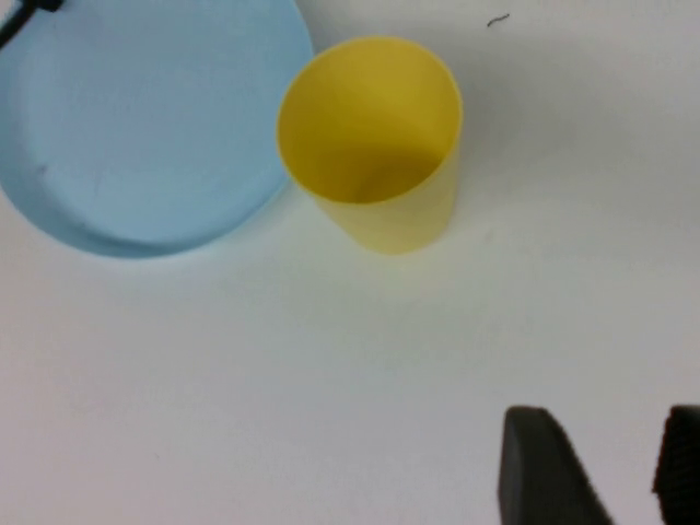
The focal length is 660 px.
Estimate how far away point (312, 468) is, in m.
0.325
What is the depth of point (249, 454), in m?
0.335
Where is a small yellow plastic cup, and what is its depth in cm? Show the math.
Location: (370, 123)
Endpoints: (361, 244), (376, 36)
Span in pixels = √((376 - 361)² + (244 - 36)²) = 209 px
Real span ≈ 10.0 cm
Distance = focal length · real span / span in pixels = 660 · 10.0 / 209 = 31.6 cm
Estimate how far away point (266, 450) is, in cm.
33.3
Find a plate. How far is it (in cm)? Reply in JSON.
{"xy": [139, 104], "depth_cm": 42.7}
